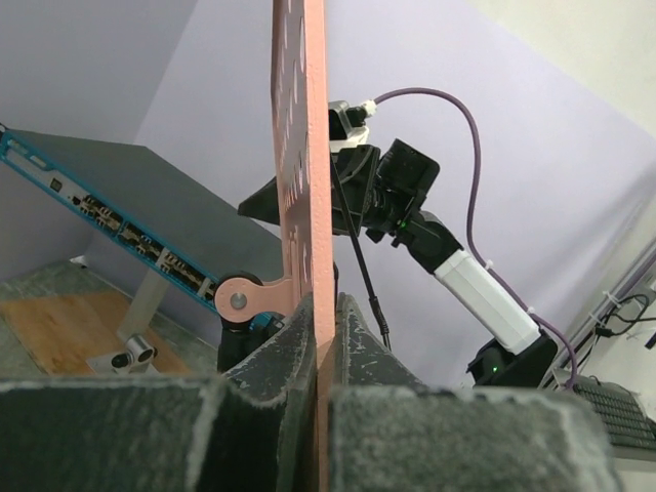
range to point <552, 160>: 84.3 centimetres
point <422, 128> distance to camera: 87.1 centimetres
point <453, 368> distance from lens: 95.9 centimetres
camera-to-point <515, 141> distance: 84.6 centimetres
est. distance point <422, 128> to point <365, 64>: 16.7 centimetres
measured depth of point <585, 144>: 82.7 centimetres
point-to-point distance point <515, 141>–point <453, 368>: 49.6 centimetres
